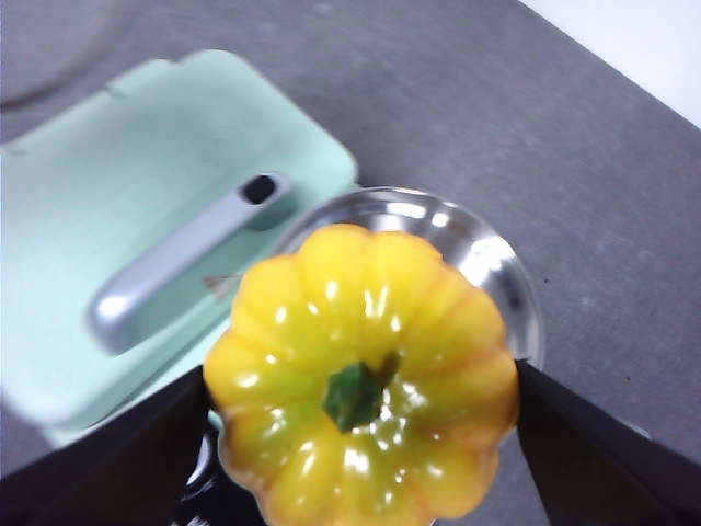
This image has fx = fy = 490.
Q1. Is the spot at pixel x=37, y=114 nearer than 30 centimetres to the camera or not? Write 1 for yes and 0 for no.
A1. 0

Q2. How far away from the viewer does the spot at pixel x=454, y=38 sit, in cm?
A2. 54.8 centimetres.

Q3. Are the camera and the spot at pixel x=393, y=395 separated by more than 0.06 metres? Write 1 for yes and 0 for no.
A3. 1

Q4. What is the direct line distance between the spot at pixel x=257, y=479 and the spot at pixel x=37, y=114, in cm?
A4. 45.1 centimetres.

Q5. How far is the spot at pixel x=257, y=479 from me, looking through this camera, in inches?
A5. 3.9 inches.

